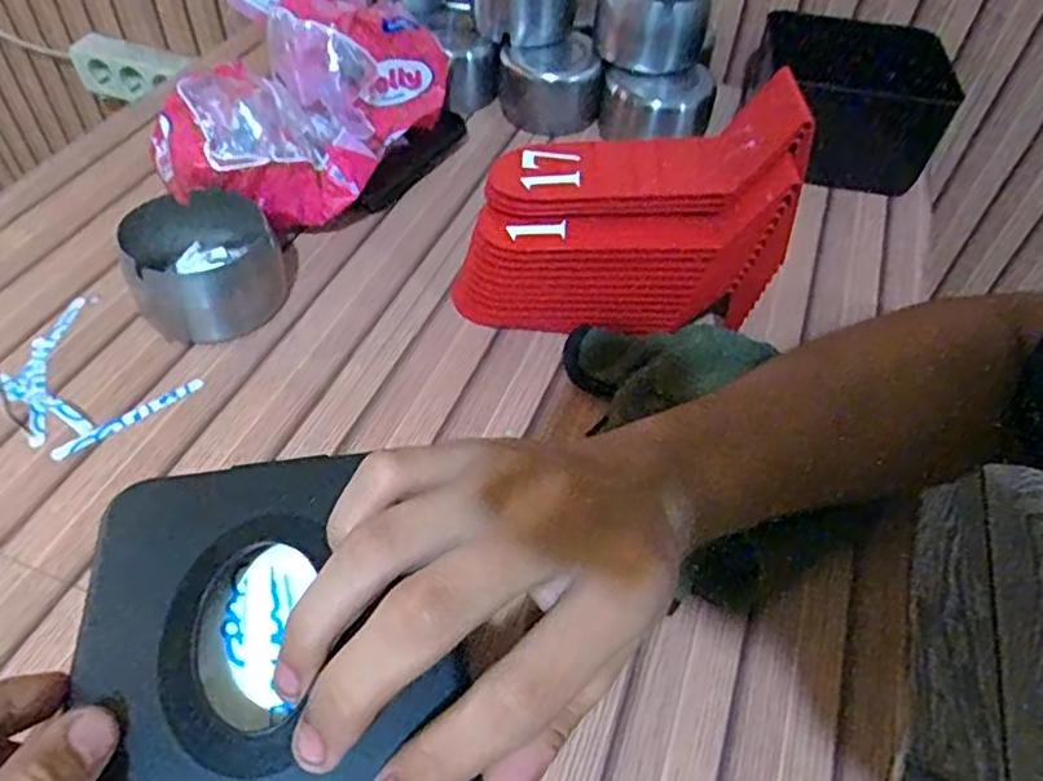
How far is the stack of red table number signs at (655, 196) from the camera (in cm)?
41.2
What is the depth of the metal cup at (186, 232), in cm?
43.1
